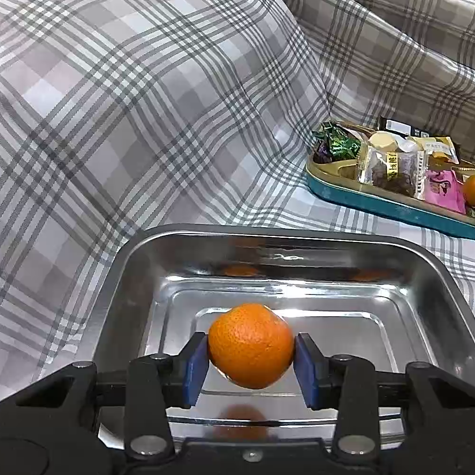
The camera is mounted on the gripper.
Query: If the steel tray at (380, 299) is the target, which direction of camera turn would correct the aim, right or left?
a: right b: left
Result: a
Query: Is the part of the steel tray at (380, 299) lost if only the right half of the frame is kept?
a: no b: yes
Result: a
